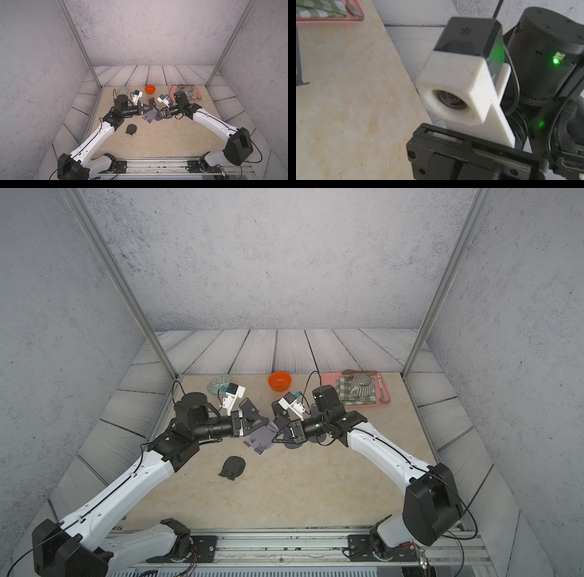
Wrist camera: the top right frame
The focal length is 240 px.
Point (511, 147) is less than 2.7 in from camera, true?
1: No
2: Yes
1

Tell me which of point (580, 171) and point (494, 161) sits nearer to the lens.
1: point (494, 161)
2: point (580, 171)
1

Compared with point (309, 140), is point (504, 67) closer to the camera?
1: Yes
2: No
1

Let me know the depth of point (561, 165).
1: 8.6 in
2: 2.5 in
3: 4.6 in
1

Looking at this photo, what's the depth of point (415, 14)?
1: 57.2 in
2: 29.6 in
3: 15.3 in
4: 110.7 in
2

